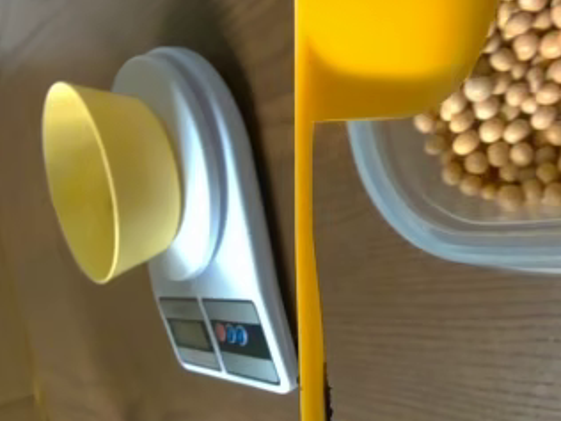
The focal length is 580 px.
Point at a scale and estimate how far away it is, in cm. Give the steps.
Location: (212, 272)
Edges: (164, 49), (237, 382)
Span in pixels = √((237 - 164)² + (382 - 49)²) = 341 px
Actual span ≈ 21.4 cm
Distance = focal length · actual span / span in pixels = 580 · 21.4 / 341 = 36.4 cm
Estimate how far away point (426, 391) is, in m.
0.275
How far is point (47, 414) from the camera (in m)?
1.052
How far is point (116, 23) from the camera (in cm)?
44.6
